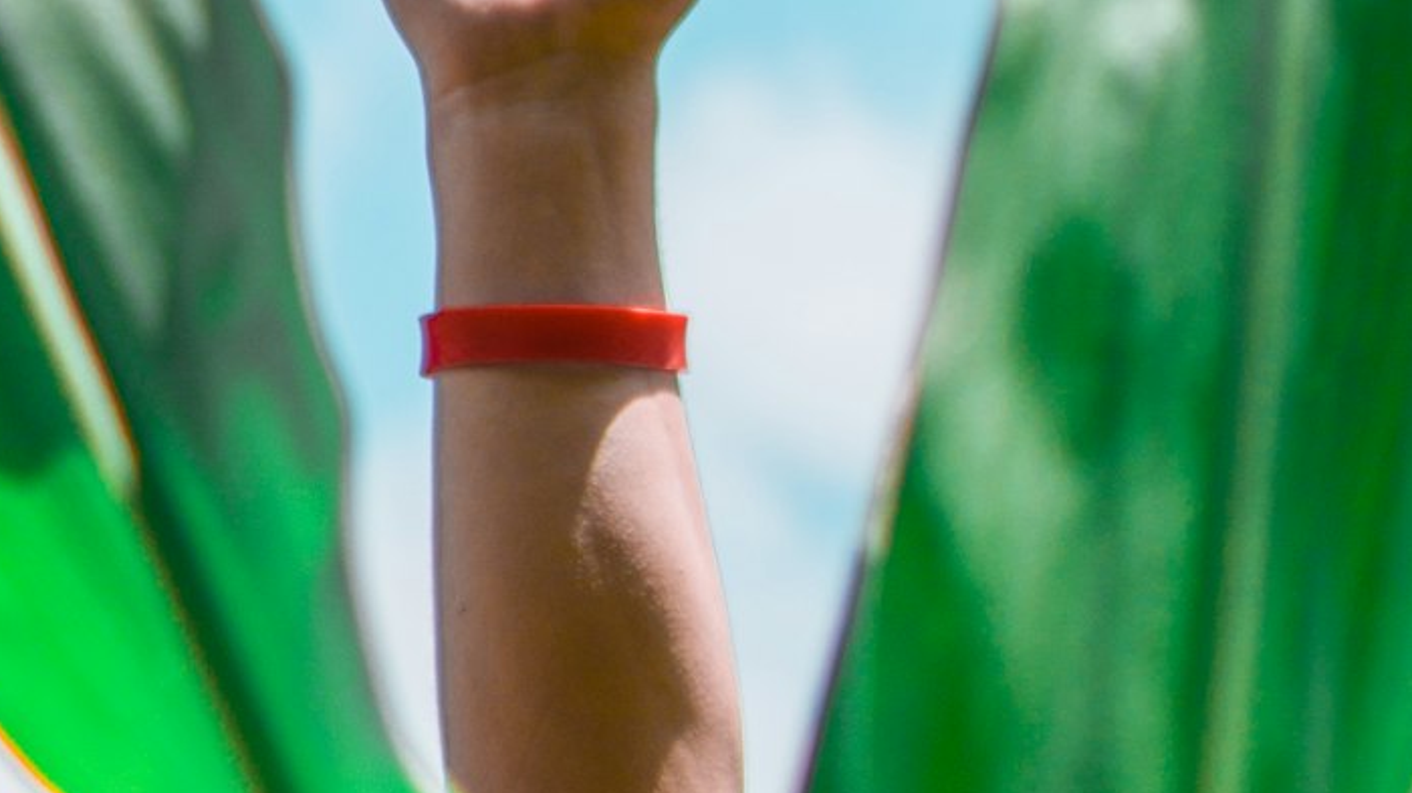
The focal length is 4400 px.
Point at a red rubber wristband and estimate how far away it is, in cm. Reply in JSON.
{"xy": [555, 337], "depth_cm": 114.1}
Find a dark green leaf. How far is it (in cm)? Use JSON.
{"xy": [1197, 390], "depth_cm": 60.5}
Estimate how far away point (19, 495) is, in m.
0.597
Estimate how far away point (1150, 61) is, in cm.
60.9
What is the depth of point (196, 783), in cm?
60.2
